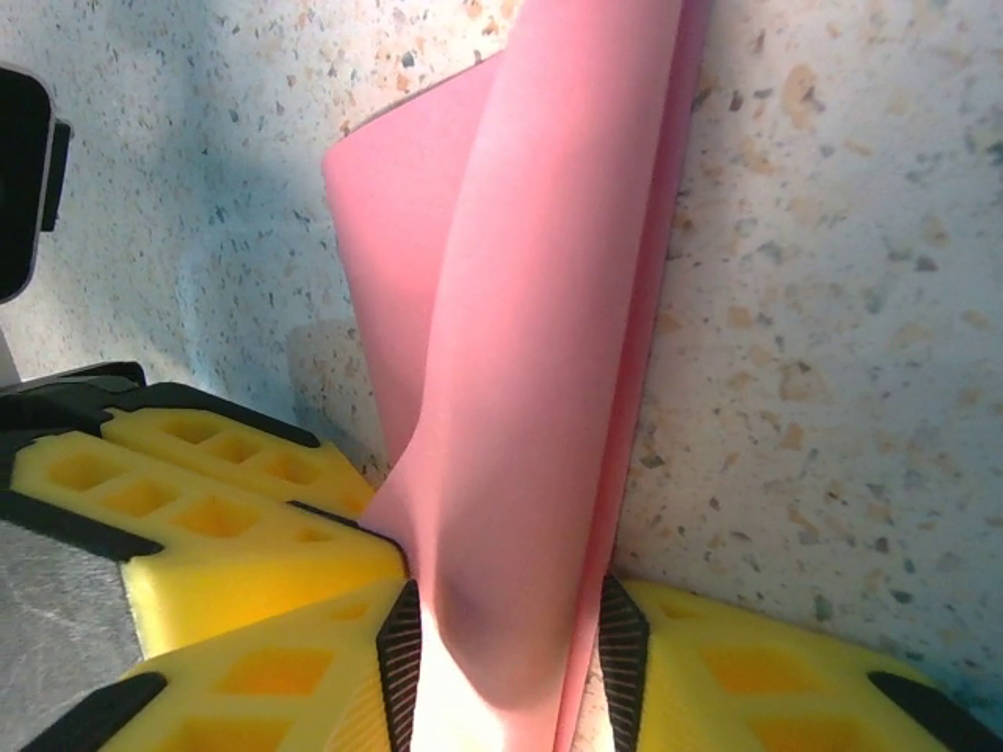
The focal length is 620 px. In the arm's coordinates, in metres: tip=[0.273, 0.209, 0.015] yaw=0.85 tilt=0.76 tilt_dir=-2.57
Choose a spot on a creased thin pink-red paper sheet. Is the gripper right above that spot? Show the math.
Creased thin pink-red paper sheet: at (503, 204)
Going straight down, the gripper lands at: (512, 610)
Gap right in the image ≈ 0.000 m
Gap up in the image ≈ 0.059 m
Image right, in the arm's axes = (cos(yaw), sin(yaw)) = (cos(0.85), sin(0.85)) = (0.660, 0.751)
Image up, in the arm's axes = (-sin(yaw), cos(yaw)) = (-0.751, 0.660)
Move = gap right · image right + gap up · image up = 0.000 · (0.660, 0.751) + 0.059 · (-0.751, 0.660) = (-0.044, 0.039) m
Goal = tip + move = (0.273, 0.209) + (-0.044, 0.039) = (0.229, 0.248) m
Distance to move = √((-0.044)² + 0.039²) = 0.059 m
Lined up (within 0.02 m)? 0.059 ≥ 0.02, so no
